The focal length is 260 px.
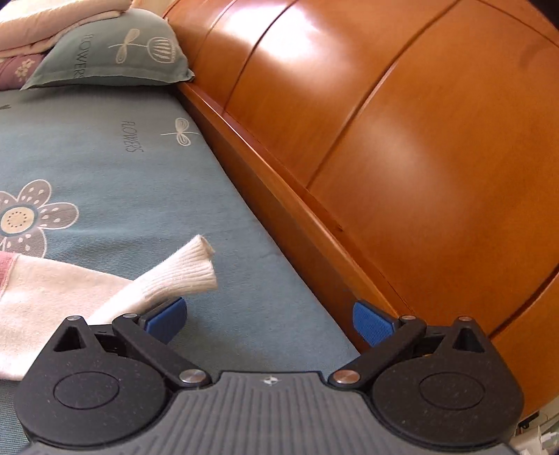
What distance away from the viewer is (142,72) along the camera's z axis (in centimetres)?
47.2

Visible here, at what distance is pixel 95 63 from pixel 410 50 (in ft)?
2.024

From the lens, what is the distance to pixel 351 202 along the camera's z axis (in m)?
0.265

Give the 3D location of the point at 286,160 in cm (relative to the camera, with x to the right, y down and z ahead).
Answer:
(2.0, -10.6, 33.1)

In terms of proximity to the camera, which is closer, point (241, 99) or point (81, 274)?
point (81, 274)

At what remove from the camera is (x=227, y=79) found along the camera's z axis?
0.427 meters

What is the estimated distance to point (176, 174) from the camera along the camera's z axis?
348 mm

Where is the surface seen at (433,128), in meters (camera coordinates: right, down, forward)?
(0.153, -0.107, 0.195)

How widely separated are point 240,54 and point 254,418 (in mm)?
528

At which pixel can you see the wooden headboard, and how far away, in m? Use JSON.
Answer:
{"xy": [367, 116], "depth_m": 0.244}

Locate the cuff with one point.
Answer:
(189, 270)

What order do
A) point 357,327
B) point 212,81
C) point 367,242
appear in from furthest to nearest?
point 212,81, point 367,242, point 357,327

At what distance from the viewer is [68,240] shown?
197 mm

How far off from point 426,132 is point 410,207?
0.248 feet

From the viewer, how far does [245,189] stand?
0.379 m

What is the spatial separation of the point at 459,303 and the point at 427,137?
156mm

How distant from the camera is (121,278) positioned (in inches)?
7.55

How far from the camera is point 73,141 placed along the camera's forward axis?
30.3 cm

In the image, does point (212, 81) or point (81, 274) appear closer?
point (81, 274)
